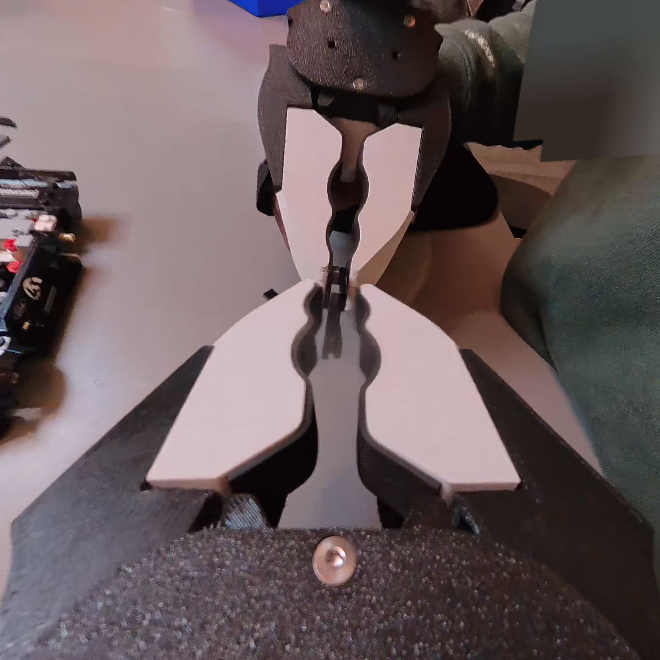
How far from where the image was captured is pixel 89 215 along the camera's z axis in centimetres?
25.6

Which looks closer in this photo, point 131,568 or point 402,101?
point 131,568

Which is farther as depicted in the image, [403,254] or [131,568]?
[403,254]

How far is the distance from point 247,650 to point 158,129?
384 millimetres

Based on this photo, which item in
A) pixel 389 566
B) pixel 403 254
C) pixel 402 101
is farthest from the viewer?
pixel 403 254

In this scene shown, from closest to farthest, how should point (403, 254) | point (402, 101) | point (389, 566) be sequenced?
point (389, 566), point (402, 101), point (403, 254)

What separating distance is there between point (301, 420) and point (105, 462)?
1.41 inches

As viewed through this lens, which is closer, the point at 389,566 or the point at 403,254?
the point at 389,566

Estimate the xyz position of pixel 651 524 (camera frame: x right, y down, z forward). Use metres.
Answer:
(0.150, 0.090, 0.167)

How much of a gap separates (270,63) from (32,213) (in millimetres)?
169

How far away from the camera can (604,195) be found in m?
0.18

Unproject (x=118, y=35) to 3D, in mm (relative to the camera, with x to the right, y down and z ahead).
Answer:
(-249, -349, 416)

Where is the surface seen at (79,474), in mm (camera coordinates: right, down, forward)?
(-44, 25, 66)

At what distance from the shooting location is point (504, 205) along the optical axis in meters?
0.40

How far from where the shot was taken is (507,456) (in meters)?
0.07

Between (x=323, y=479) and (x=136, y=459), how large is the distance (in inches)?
5.10

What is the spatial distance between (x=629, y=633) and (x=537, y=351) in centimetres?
22.1

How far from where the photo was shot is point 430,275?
0.27 m

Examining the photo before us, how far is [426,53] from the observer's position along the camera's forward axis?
0.16m

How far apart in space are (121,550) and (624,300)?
20.7cm

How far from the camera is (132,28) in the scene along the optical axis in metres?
0.43

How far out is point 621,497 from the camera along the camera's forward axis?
17.4cm

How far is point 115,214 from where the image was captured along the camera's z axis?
259mm
